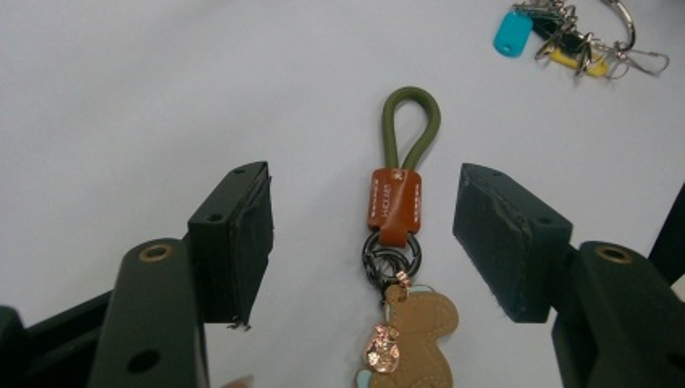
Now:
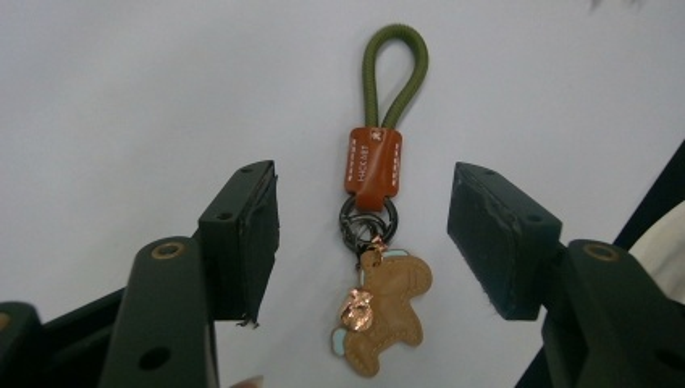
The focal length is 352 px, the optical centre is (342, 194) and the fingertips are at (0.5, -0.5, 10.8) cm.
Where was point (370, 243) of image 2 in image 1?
[394, 277]
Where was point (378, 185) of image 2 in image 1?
[401, 220]
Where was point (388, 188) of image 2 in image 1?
[411, 224]
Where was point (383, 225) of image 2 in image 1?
[406, 262]
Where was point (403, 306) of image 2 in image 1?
[430, 346]
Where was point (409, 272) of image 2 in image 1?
[435, 309]
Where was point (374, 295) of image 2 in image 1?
[399, 332]
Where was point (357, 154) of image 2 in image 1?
[380, 192]
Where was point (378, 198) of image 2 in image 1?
[402, 232]
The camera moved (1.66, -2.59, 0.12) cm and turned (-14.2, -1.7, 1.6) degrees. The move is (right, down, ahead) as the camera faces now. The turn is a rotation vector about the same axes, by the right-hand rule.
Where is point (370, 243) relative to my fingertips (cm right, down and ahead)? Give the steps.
Same point in image 1: (394, 277)
Lens distortion: small
Without the rotation = (394, 277) rotated by (14.2, 1.7, -1.6) degrees = (404, 187)
Disparity in y = 187 - 243 = -56 px
Pixels from centre = 187 - 194 = -7 px
Depth = (focal length * move down - pixels from centre * move ahead) / disparity = (352 * (-2.59) - (-7) * 0.12) / (-56) = (-911.68 - (-0.84)) / (-56) = -910.84 / (-56) = 16.3 cm
Right of the camera = (x - centre x) * depth / focal length = (370 - 342) * 16.3 / 352 = 1.3 cm
Down from the camera = (y - centre y) * depth / focal length = (243 - 194) * 16.3 / 352 = 2.3 cm
From the fingertips = (right, down, depth) - fingertips = (1.3, 2.3, 16.3) - (0.5, -0.5, 10.8) = (0.8, 2.8, 5.5) cm
Would closing now pinch that exact spot? no
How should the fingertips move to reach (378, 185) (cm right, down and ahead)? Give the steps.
Same point in image 1: (401, 220)
Lens distortion: small
Without the rotation = (401, 220) rotated by (14.2, 1.7, -1.6) degrees = (412, 130)
Disparity in y = 130 - 185 = -55 px
Pixels from centre = 130 - 194 = -64 px
Depth = (focal length * move down - pixels from centre * move ahead) / disparity = (352 * (-2.59) - (-64) * 0.12) / (-55) = (-911.68 - (-7.68)) / (-55) = -904 / (-55) = 16.4 cm
Right of the camera = (x - centre x) * depth / focal length = (378 - 342) * 16.4 / 352 = 1.7 cm
Down from the camera = (y - centre y) * depth / focal length = (185 - 194) * 16.4 / 352 = -0.4 cm
From the fingertips = (right, down, depth) - fingertips = (1.7, -0.4, 16.4) - (0.5, -0.5, 10.8) = (1.2, 0.1, 5.6) cm
Would closing now pinch that exact spot? no
